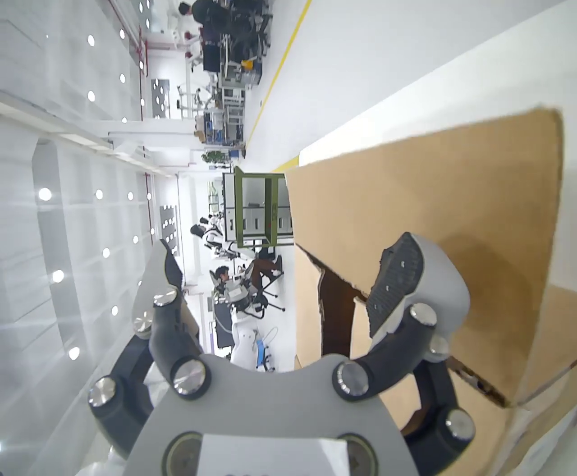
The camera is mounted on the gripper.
So how far away from us is pixel (124, 268) in this picture? In centimetres, please.
551 cm
Can you tell how far pixel (119, 240) is from the camera? In centimetres, please.
537 cm
What's the z-distance of pixel (159, 20) from the camera? In centimetres, please.
501 cm
Pixel (99, 342) further away than pixel (196, 214)? Return a boolean.
False
How far from pixel (109, 231) is pixel (124, 268)? In centimetres, please.
106 cm
